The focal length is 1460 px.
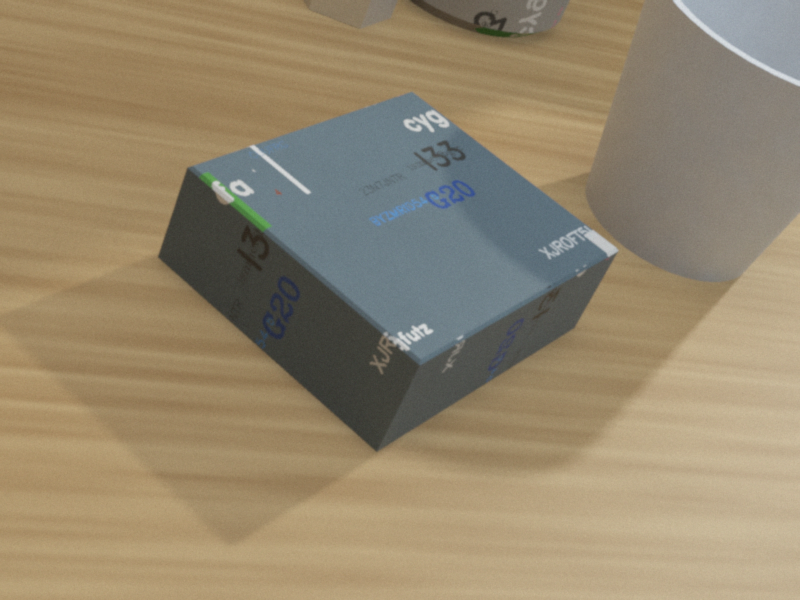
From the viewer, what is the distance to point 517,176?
39.6cm

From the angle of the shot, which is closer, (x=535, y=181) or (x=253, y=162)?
(x=253, y=162)

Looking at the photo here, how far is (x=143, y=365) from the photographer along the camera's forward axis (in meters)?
0.333

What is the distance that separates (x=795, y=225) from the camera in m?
0.498

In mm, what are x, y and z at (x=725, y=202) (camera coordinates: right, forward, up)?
(94, 423, 28)

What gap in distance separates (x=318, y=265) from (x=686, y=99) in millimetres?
133

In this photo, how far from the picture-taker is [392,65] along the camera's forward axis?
48.3 cm

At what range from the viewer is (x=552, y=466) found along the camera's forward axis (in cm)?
35.7

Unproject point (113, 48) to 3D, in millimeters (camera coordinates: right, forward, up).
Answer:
(-84, 430, 74)

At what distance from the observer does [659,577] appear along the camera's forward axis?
0.341 metres

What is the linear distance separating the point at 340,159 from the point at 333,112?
0.079 m

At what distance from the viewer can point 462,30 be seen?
0.521 meters

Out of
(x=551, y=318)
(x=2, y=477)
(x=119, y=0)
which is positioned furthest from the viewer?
(x=119, y=0)

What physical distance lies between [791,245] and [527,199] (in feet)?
0.450

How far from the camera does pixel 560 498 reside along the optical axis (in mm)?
349

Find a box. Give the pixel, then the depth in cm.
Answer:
(383, 261), 34.4 cm

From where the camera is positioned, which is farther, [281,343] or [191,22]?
[191,22]

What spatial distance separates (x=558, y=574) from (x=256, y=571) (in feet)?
0.236
